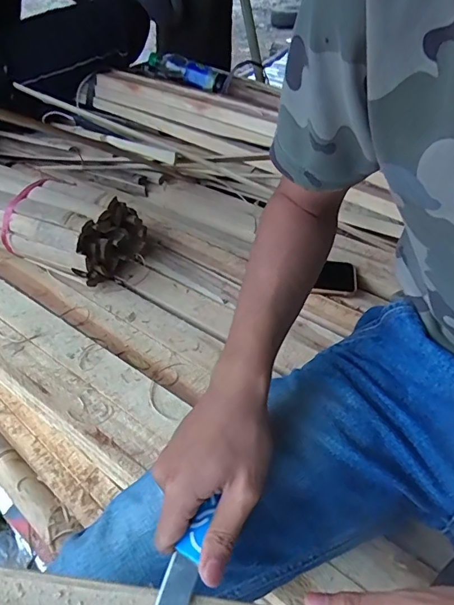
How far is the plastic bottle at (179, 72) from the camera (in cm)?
109.4
